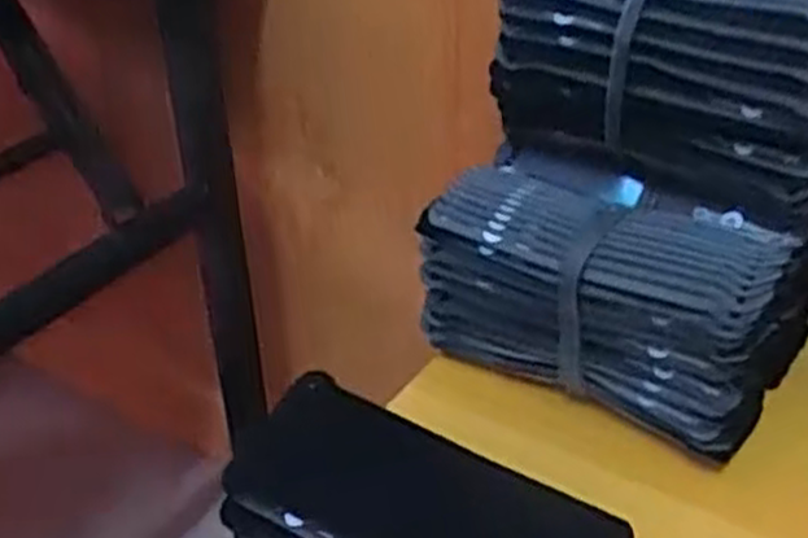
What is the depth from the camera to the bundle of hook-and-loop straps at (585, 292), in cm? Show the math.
Edges: (419, 218), (776, 361)
Physical size across the view ≈ 23.1 cm
Size in pixels = √((776 - 419)² + (361 - 218)²) = 385 px
Focal length ≈ 1000 px
Distance = focal length · physical size / size in pixels = 1000 · 23.1 / 385 = 60.0 cm
